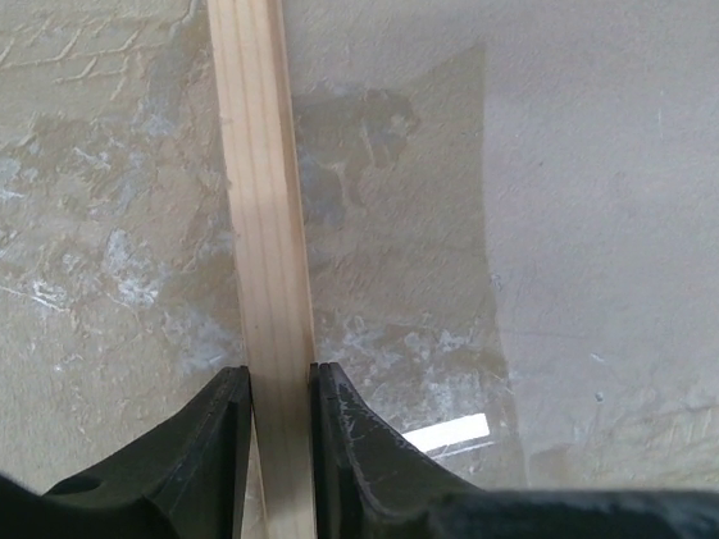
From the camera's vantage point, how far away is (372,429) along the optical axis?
95 mm

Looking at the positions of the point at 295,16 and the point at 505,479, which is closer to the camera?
the point at 295,16

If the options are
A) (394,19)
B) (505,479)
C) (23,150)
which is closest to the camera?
(23,150)

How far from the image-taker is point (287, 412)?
0.464ft

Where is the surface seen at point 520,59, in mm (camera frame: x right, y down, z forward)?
(47, -62, 169)

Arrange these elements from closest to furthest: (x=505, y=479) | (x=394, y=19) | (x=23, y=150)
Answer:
(x=23, y=150)
(x=394, y=19)
(x=505, y=479)

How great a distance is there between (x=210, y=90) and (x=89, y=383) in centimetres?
8.7

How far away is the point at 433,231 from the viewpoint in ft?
0.55

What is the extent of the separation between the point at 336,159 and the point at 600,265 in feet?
0.30

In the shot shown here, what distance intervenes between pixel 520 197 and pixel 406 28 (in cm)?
6.0

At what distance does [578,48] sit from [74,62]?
145mm

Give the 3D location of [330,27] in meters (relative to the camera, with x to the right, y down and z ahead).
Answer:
(-0.009, -0.067, 0.154)

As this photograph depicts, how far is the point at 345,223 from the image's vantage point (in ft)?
0.52

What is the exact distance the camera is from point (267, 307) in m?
0.14

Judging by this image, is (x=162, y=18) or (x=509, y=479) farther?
(x=509, y=479)

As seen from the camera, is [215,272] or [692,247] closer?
[215,272]

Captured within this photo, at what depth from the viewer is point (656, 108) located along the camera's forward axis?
7.15 inches

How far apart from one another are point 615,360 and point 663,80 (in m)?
0.09

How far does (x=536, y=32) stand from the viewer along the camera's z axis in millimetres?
170

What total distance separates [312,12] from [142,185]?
0.07 m

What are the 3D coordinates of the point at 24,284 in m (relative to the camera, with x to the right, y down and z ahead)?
(-0.090, 0.004, 0.140)

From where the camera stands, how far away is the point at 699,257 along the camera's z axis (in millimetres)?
190

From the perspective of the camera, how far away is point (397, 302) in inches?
6.52
